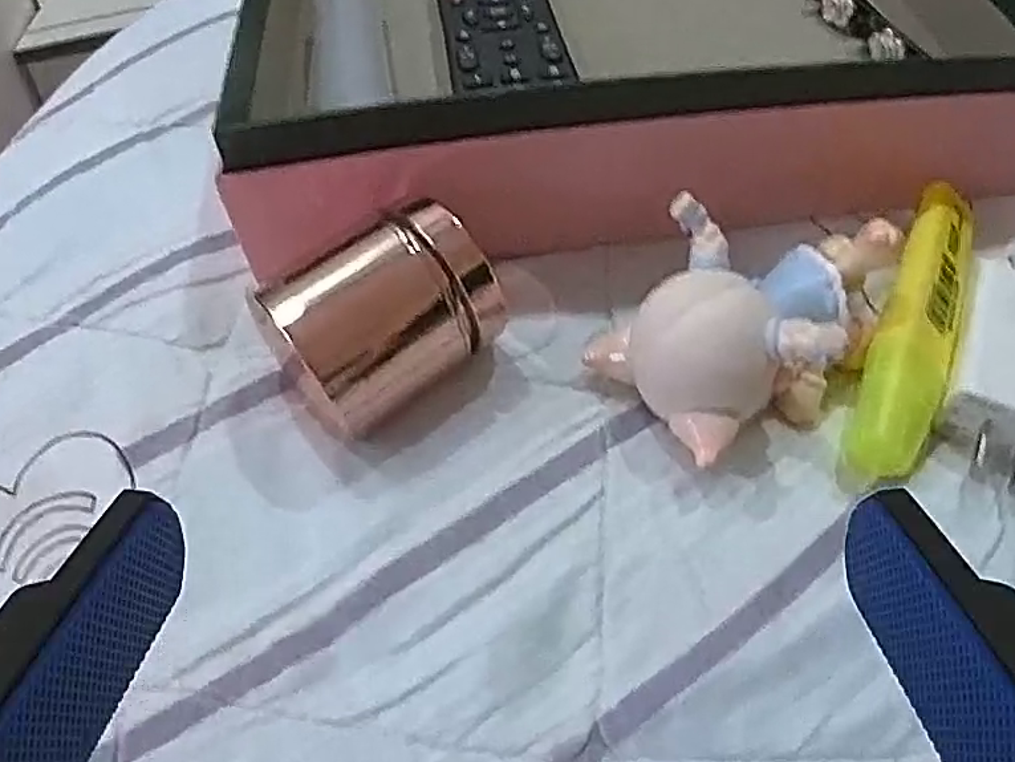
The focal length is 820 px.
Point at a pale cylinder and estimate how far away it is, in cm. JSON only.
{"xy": [352, 41], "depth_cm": 27.9}
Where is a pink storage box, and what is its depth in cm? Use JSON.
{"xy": [648, 174], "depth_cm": 22.8}
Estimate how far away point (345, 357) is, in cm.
18.3
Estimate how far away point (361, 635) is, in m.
0.169
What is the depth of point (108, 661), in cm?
8.3
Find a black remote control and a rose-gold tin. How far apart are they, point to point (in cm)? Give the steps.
Black remote control: at (502, 21), depth ≈ 29.4 cm
Rose-gold tin: at (382, 320), depth ≈ 18.7 cm
Difference across the image ≈ 10.6 cm
Depth difference = 29.4 - 18.7 = 10.7 cm
Distance = √(difference across the image² + depth difference²) = √(10.6² + 10.7²) = 15.1 cm
